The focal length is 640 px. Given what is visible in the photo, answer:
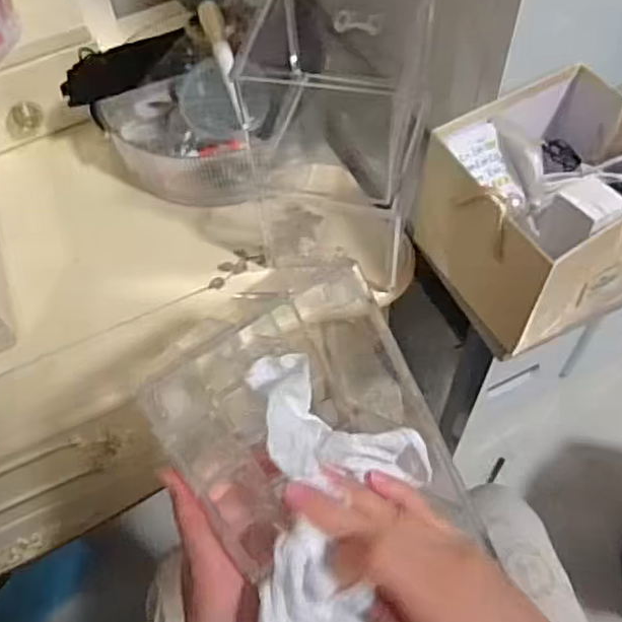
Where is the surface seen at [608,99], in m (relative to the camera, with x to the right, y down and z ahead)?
(0.222, -0.156, 0.497)

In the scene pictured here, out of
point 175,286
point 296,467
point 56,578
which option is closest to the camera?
point 296,467

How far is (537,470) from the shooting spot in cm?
116.6

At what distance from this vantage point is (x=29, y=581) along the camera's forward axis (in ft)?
3.43

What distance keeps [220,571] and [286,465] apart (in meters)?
0.06

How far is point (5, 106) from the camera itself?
620 mm

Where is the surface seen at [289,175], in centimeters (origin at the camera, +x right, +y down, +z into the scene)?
(-2.0, -12.2, 60.3)

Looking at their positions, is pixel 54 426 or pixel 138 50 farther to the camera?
pixel 138 50

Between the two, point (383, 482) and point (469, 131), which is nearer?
point (383, 482)

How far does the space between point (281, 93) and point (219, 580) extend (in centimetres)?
43.1

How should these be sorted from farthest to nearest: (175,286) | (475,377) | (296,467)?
(475,377), (175,286), (296,467)

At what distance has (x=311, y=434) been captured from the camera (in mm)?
318

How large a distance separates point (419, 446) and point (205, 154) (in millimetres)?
365

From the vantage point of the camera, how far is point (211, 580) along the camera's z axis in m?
0.30

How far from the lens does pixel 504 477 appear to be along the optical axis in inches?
46.10

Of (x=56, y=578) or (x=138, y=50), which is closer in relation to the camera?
(x=138, y=50)

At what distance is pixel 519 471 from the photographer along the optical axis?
1.17 m

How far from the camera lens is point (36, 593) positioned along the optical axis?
3.430ft

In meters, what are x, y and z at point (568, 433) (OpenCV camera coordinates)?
(0.557, 0.268, 1.377)

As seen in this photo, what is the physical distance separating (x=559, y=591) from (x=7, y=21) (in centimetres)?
74.2

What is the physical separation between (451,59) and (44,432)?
42.4 cm

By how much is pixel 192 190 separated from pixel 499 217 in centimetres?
29.0

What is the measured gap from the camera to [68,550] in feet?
3.53
